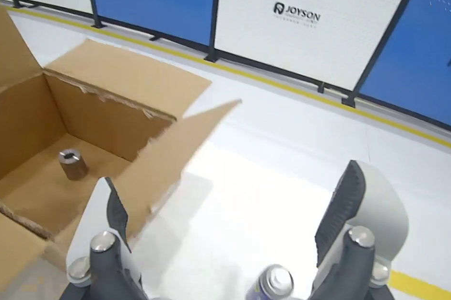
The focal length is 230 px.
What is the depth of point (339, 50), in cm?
199.5
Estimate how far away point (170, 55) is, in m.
2.30
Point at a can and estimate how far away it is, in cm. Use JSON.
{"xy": [270, 286], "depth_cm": 27.5}
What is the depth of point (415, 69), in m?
1.86
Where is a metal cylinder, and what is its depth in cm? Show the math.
Location: (73, 163)
Edges: (65, 149), (81, 179)
Size in pixels = √((81 - 65)² + (179 - 149)²) = 34 px
Real size ≈ 6.1 cm
Depth = focal length · real size / size in pixels = 230 · 6.1 / 34 = 41.3 cm
